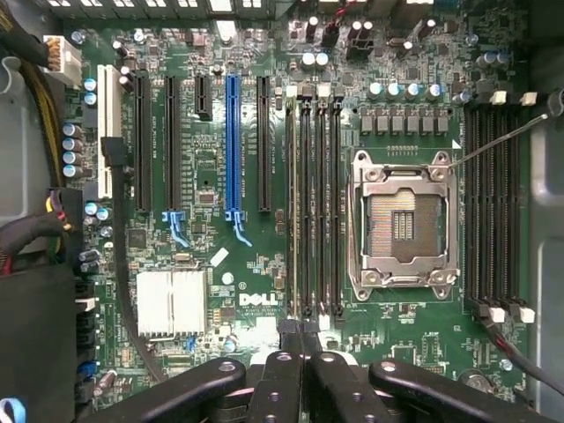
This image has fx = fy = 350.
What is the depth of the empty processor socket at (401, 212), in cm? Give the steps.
Physical size ≈ 8.4 cm
Edge pixels: (401, 165), (403, 287)
Size in pixels = √((403 - 401)² + (287 - 165)²) = 122 px
Depth = focal length · physical size / size in pixels = 350 · 8.4 / 122 = 24.1 cm
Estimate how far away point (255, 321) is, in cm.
23.9
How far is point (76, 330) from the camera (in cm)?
23.1
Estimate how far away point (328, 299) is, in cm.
23.7
